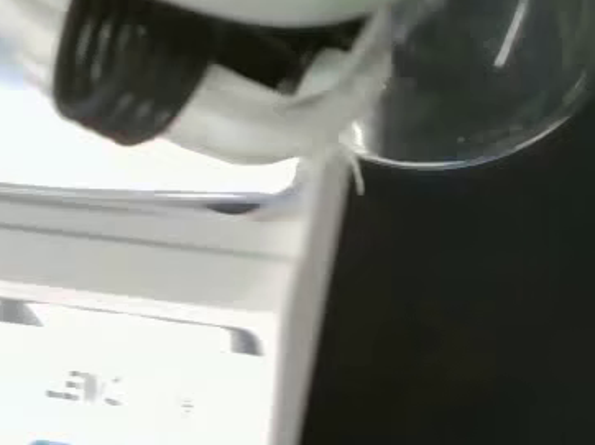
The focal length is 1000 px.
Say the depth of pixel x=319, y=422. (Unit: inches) Approx. 11.7 inches.
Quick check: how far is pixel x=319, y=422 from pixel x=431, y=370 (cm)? Approx. 3.8 centimetres.
